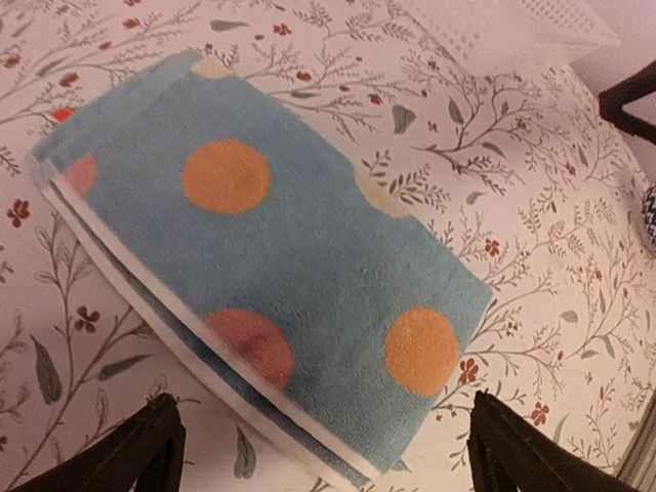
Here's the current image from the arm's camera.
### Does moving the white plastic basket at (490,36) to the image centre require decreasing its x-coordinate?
yes

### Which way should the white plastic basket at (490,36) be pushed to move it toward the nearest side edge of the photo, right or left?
right

